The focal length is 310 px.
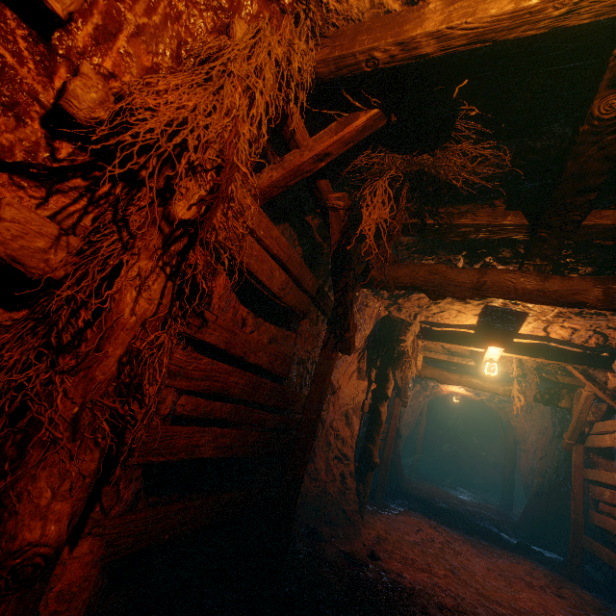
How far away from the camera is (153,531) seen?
2.01 metres

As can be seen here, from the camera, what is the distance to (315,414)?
3.57 metres

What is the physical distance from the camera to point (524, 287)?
3.32 meters

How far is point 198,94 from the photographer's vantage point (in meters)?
1.55

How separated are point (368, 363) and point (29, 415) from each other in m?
6.47

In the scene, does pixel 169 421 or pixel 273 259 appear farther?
pixel 273 259

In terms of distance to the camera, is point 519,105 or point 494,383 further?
point 494,383

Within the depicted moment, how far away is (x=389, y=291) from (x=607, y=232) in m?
2.15

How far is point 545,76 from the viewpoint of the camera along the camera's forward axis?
2061 millimetres

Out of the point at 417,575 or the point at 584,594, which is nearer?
the point at 417,575

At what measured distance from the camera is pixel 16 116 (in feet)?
4.28

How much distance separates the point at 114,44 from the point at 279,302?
263 cm

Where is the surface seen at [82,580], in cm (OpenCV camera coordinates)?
(-114, 138, 156)

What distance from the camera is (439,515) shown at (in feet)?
30.4

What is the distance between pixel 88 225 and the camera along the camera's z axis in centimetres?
161

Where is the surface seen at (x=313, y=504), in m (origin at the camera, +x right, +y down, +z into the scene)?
(0.10, 3.62, 5.67)

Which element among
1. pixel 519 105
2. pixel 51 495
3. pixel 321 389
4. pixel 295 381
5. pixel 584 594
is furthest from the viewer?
pixel 584 594

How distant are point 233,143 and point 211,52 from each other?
57cm

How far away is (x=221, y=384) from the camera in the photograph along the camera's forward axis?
2436mm

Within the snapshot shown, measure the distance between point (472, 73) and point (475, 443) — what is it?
22.3 meters

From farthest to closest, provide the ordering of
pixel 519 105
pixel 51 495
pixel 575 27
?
pixel 519 105, pixel 575 27, pixel 51 495

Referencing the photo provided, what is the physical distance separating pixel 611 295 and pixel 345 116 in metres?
3.06

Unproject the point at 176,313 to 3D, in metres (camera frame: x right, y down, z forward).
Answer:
(-0.65, 0.03, 1.53)
